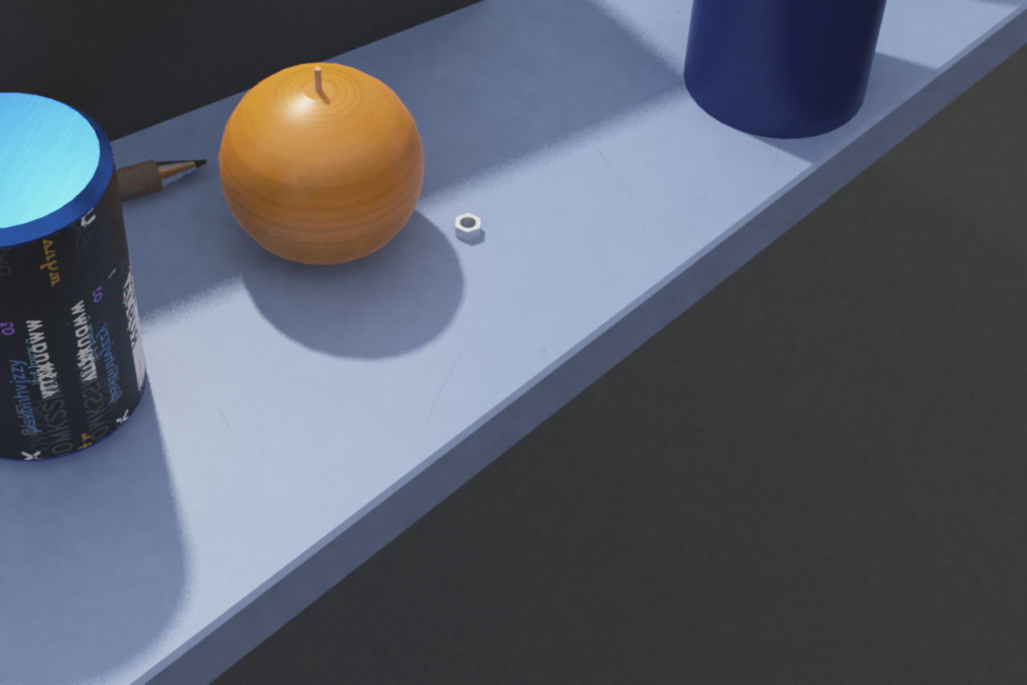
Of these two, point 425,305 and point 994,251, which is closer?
point 425,305

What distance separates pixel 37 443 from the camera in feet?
2.066

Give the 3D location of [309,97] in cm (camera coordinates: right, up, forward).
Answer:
(-7.5, 9.0, 67.2)

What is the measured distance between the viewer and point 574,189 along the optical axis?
0.750 meters

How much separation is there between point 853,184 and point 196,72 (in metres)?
1.064

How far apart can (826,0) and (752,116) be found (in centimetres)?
6.5

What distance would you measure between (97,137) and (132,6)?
145 mm

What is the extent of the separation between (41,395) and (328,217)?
12.4 centimetres

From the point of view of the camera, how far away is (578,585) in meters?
1.396

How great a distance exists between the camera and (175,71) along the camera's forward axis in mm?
755

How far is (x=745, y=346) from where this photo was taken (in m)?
1.576

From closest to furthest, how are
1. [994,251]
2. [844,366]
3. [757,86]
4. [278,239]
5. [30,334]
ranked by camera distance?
[30,334] → [278,239] → [757,86] → [844,366] → [994,251]

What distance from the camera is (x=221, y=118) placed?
772mm

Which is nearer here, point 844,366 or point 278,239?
point 278,239

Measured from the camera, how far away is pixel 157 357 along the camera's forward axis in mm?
677

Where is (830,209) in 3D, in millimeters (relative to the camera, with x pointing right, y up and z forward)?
(294, 123, 1700)

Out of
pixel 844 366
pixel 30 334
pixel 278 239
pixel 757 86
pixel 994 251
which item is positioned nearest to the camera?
pixel 30 334

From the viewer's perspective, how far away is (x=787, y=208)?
76.8cm

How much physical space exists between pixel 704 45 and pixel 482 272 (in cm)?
14.4

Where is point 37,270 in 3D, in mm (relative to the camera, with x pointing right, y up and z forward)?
(-149, 22, 574)

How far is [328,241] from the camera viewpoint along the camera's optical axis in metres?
0.677

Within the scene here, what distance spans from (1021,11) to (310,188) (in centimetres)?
37.4

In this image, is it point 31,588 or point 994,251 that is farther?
point 994,251
